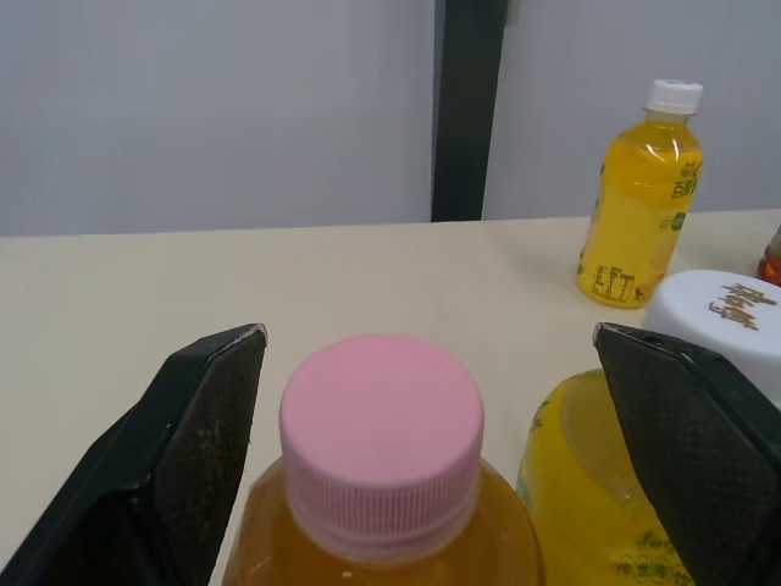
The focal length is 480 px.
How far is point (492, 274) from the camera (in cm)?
40.8
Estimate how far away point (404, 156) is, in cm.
60.0
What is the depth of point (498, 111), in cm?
58.6
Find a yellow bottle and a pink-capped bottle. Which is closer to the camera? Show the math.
Yellow bottle: at (652, 165), depth: about 30.7 cm
Pink-capped bottle: at (381, 495), depth: about 6.3 cm
Depths: 6.3 < 30.7
Closer to the camera: pink-capped bottle
